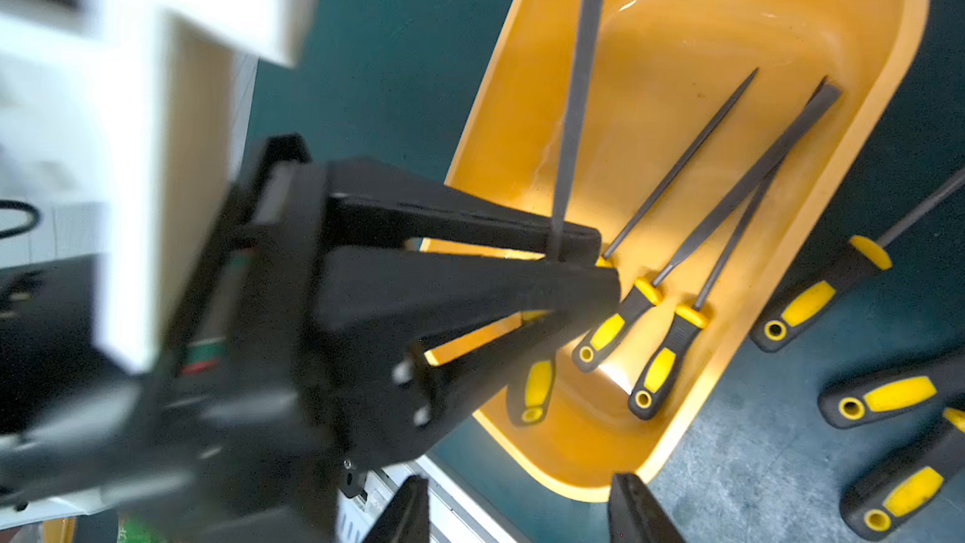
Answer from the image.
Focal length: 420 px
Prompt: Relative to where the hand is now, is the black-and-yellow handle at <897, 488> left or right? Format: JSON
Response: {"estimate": "right"}

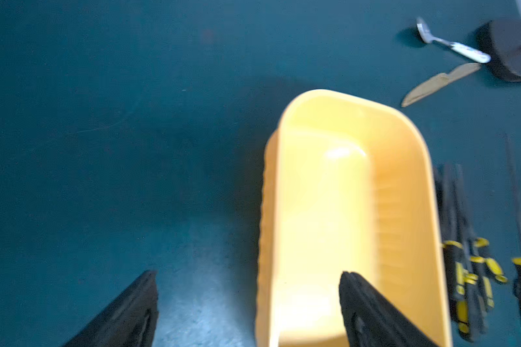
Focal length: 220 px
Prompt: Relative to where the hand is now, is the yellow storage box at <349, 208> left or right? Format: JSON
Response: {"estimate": "right"}

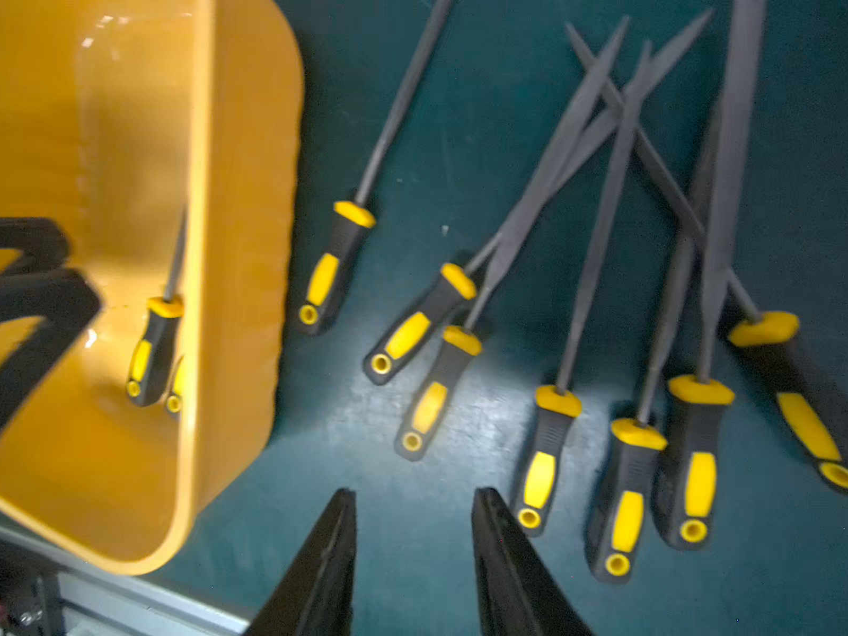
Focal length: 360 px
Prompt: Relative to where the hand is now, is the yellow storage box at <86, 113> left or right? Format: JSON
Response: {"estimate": "left"}

